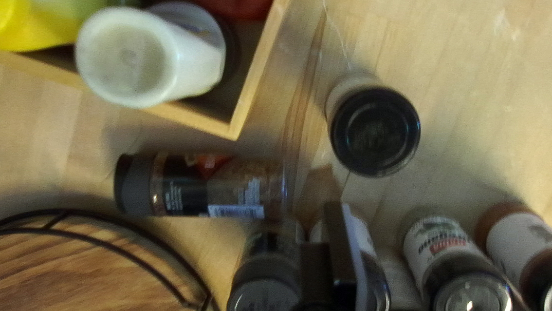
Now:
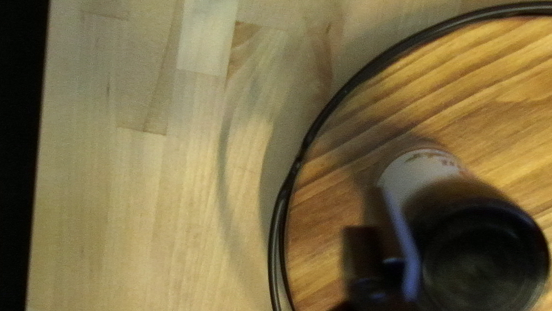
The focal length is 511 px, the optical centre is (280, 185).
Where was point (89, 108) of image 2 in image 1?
out of view
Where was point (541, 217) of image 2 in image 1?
out of view
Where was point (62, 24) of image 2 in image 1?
out of view
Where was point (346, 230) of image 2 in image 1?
on the gripper
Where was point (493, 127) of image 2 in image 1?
[57, 284]
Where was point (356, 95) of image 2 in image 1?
out of view
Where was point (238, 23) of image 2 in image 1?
out of view
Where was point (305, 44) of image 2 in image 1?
out of view
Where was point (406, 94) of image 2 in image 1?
out of view
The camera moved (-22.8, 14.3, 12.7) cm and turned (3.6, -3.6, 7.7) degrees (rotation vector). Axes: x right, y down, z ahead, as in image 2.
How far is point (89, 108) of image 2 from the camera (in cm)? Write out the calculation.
Same point in image 1: out of view, so can't triangulate
Depth by eye ~ 28.5 cm
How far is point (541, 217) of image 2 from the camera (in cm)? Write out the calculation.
Same point in image 1: out of view, so can't triangulate
Depth by eye ~ 25.4 cm
